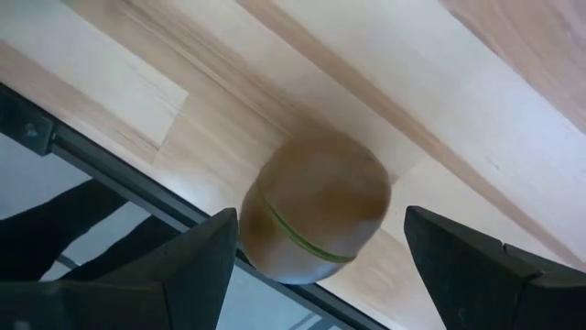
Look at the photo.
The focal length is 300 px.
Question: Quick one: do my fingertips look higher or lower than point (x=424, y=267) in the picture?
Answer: Higher.

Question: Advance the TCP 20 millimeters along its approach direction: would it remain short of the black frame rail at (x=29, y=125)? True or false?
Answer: True.

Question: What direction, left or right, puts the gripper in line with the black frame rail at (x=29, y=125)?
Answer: Left.

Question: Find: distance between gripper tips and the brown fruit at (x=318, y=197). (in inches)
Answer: Approx. 0.4 inches.

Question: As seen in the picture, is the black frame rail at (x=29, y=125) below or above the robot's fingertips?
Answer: Above.

